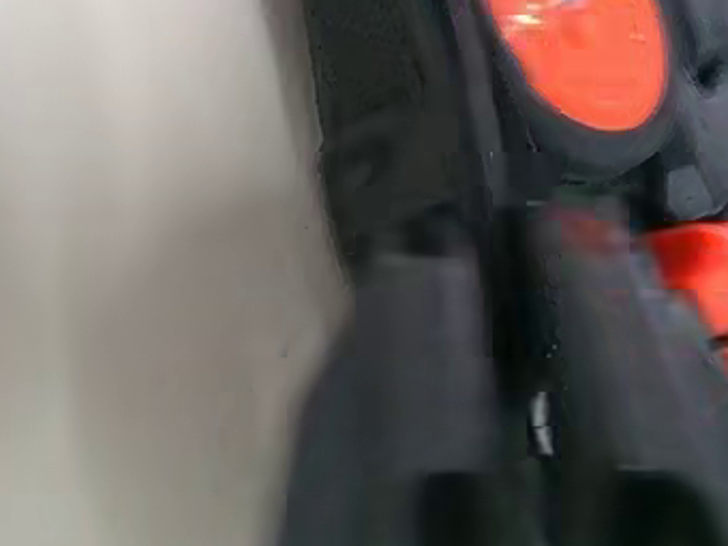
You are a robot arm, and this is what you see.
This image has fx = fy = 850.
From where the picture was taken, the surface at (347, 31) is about 11.2 cm away.
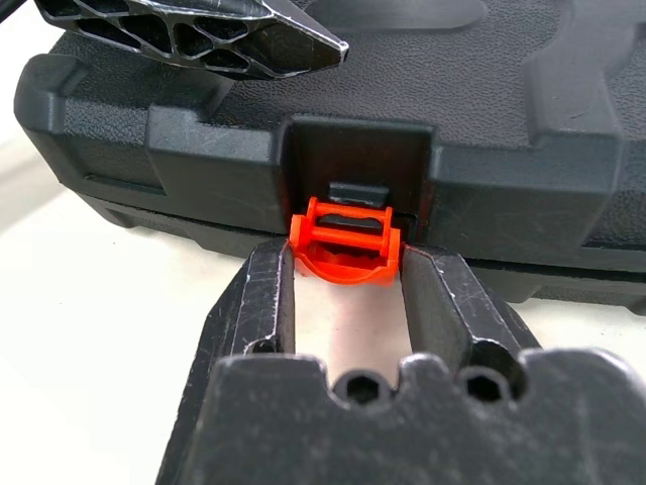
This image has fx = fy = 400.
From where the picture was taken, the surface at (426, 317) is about 8.6 cm away.
